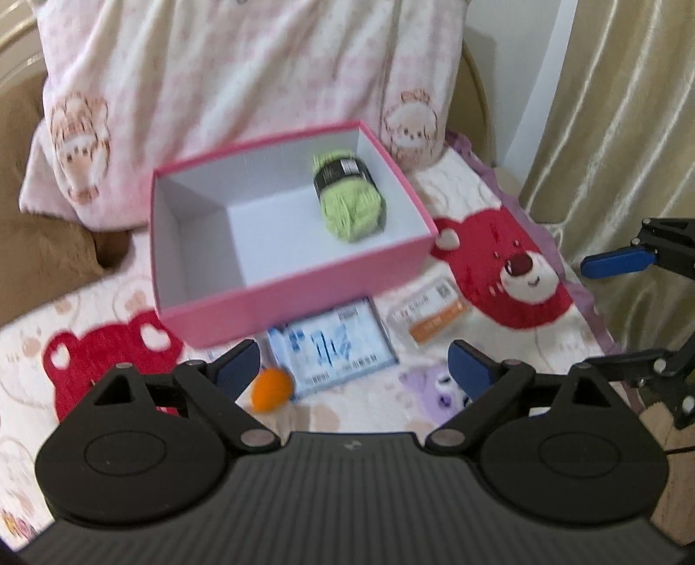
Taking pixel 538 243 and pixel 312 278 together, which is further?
pixel 538 243

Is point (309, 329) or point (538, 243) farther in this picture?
point (538, 243)

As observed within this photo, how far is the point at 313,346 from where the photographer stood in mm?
342

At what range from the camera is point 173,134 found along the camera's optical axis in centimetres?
32.8

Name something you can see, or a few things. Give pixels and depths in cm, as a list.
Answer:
- open pink cardboard box (300, 300): 31.9 cm
- blue-and-white packet (332, 343): 34.6 cm

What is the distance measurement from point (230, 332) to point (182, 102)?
27.4 cm

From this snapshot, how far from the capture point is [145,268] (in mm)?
381

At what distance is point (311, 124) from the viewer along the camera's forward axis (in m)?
0.402

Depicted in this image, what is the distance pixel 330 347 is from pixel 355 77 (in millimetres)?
340

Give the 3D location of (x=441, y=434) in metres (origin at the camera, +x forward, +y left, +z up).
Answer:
(0.060, -0.019, -0.034)

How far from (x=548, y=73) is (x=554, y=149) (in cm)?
31.8

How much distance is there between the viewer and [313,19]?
0.309 m

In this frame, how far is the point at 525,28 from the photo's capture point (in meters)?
0.562

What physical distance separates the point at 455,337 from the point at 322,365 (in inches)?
6.32

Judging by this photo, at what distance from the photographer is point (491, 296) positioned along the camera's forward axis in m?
0.398

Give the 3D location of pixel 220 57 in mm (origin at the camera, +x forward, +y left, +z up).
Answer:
(300, 154, 251)

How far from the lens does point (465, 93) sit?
2.024 feet
